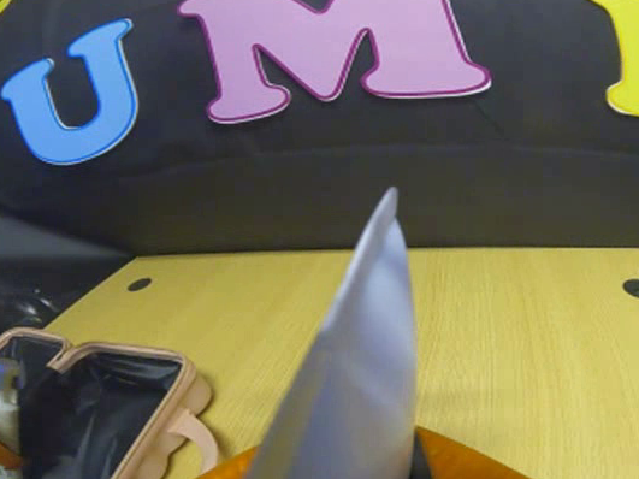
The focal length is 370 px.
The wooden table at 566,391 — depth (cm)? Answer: 27.0 centimetres
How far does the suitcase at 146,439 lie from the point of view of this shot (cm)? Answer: 23.9 centimetres
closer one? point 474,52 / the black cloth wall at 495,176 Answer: point 474,52
